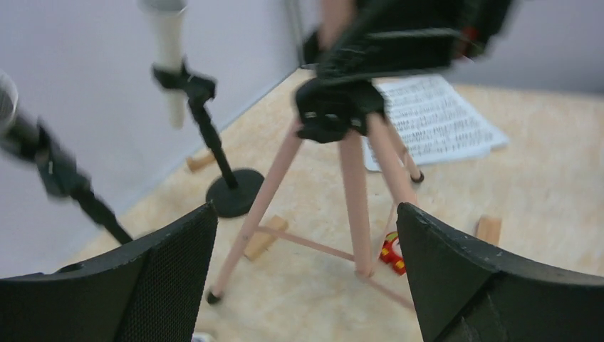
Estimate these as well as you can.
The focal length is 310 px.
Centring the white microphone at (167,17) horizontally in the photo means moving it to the right.
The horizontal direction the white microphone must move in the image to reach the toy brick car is right.
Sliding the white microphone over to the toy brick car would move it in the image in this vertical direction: down.
